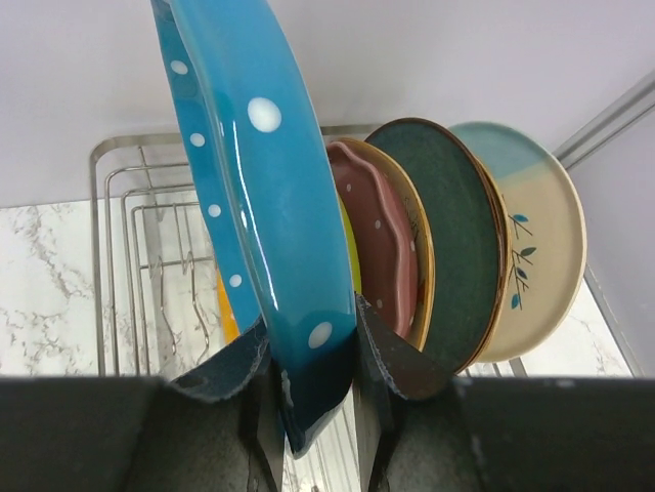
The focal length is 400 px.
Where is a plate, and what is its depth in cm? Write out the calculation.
Location: (542, 202)
Edge pixels: (512, 128), (538, 343)
Apparent size = √((538 − 512)² + (343 − 128)²) = 217 px
Actual size ≈ 16.4 cm
Distance = focal length × actual size / apparent size = 400 × 16.4 / 217 = 30.2 cm
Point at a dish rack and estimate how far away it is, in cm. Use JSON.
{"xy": [158, 317], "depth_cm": 37.9}
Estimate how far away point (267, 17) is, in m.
0.08
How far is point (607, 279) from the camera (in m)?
0.56
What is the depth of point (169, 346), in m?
0.37
